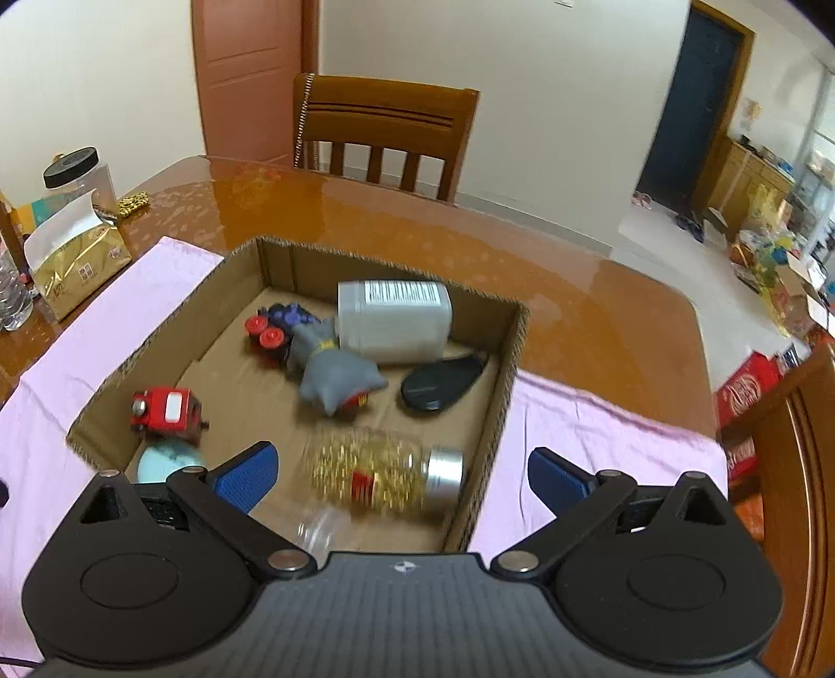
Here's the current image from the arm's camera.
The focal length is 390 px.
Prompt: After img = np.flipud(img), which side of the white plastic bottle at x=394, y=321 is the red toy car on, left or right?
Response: left

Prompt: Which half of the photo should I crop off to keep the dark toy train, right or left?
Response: right

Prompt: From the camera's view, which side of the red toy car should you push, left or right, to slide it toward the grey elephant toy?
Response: left

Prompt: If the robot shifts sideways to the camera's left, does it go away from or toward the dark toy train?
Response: toward

